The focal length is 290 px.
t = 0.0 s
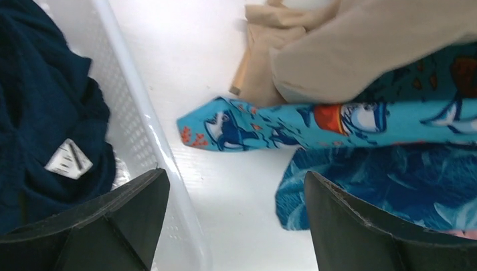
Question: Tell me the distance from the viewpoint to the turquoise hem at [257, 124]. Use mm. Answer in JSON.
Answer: {"estimate_mm": 350}

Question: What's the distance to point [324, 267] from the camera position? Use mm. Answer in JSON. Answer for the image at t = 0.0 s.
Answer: {"estimate_mm": 107}

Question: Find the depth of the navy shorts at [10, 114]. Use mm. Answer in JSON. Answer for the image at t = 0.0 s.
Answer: {"estimate_mm": 234}

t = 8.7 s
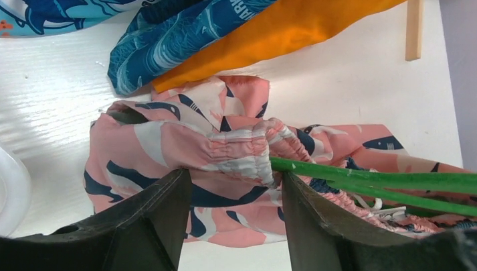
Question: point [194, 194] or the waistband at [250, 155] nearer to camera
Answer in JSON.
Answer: {"estimate": "waistband at [250, 155]"}

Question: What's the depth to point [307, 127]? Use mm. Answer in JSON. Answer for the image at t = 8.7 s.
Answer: {"estimate_mm": 430}

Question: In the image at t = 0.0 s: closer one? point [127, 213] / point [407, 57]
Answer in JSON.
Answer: {"estimate": "point [127, 213]"}

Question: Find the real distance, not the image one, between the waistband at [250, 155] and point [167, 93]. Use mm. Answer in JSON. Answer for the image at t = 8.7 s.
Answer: {"estimate_mm": 198}

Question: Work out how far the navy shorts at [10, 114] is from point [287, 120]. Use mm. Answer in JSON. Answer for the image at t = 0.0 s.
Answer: {"estimate_mm": 231}

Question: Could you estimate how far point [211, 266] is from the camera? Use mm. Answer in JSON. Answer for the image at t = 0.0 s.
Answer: {"estimate_mm": 260}

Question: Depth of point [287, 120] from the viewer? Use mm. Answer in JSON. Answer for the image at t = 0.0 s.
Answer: {"estimate_mm": 274}

